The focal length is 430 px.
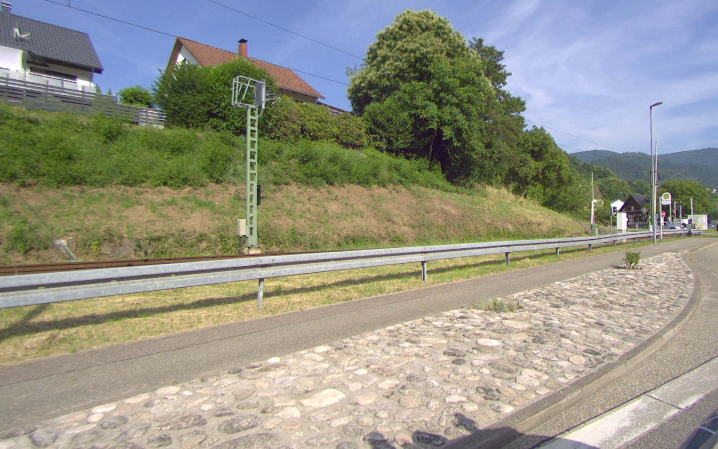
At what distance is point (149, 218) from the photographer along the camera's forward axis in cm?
1710

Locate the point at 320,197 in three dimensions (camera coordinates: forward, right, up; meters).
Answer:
(23.84, -2.11, 1.46)

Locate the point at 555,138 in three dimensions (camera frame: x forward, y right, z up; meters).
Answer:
(46.98, 21.94, 9.26)

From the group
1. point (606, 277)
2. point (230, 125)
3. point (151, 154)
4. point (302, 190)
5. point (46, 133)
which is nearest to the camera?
point (606, 277)

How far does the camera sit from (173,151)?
71.4 feet

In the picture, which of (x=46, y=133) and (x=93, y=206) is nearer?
(x=93, y=206)

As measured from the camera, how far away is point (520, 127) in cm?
4065

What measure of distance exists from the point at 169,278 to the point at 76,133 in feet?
61.3

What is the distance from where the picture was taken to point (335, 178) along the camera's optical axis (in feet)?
84.1

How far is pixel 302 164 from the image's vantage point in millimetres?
25076

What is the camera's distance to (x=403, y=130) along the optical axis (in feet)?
115

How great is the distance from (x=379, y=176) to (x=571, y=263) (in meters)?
17.0

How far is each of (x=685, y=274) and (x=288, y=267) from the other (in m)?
10.0

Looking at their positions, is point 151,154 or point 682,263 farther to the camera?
point 151,154

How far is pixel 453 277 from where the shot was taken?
387 inches

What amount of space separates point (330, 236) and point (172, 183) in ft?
25.3

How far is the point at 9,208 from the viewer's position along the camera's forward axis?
14.8 m

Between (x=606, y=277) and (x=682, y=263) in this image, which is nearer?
(x=606, y=277)

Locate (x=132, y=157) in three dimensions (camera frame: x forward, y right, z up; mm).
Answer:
(20016, -10526, 2992)

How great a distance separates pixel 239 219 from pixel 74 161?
7.27 m

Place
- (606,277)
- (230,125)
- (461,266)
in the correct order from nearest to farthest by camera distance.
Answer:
(606,277) → (461,266) → (230,125)

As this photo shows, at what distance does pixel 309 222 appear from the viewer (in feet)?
70.2

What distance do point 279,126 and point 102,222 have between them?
13.8 m
